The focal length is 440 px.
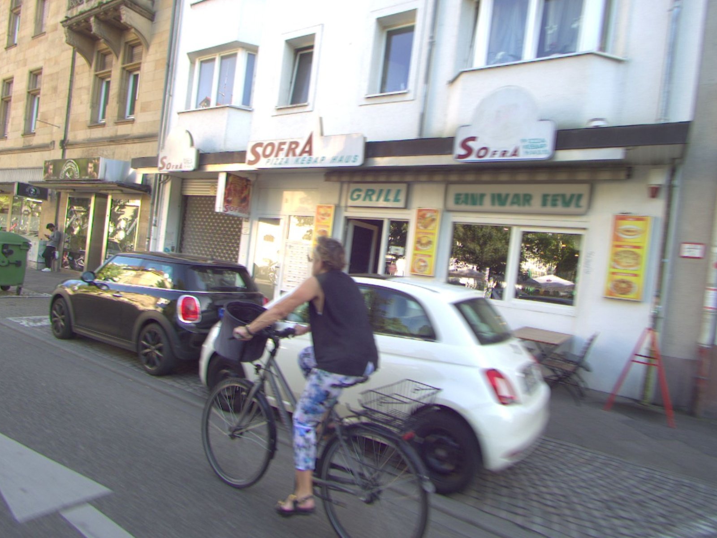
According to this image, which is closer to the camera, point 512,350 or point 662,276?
point 512,350

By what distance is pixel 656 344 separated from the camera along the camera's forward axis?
5418mm

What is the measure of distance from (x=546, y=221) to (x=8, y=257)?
1147 centimetres

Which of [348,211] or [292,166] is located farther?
[348,211]

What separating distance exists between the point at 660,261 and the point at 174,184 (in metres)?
12.0

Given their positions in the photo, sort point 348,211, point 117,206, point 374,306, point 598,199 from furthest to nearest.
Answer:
point 117,206, point 348,211, point 598,199, point 374,306

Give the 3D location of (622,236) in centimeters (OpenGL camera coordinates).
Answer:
(388, 45, -647)

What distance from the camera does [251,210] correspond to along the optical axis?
11.0 meters

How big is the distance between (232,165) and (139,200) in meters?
5.50

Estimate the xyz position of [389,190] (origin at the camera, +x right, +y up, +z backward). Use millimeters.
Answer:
(614, 1480, -8772)

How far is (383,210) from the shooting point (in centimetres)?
897

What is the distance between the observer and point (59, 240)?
53.6 ft

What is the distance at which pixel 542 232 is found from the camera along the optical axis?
7.31 m

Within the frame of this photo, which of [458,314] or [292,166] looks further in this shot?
[292,166]

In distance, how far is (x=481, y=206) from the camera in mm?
7750

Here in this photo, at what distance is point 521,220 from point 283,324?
5.57 metres

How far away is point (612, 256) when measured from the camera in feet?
21.4

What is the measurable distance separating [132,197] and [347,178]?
27.3ft

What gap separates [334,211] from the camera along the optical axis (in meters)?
9.45

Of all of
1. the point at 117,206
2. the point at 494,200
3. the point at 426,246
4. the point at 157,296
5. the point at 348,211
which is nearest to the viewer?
the point at 157,296

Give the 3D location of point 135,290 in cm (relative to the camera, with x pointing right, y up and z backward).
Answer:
(-289, -27, -577)

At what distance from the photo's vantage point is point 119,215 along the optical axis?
14853 millimetres

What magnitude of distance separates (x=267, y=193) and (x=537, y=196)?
6280 mm
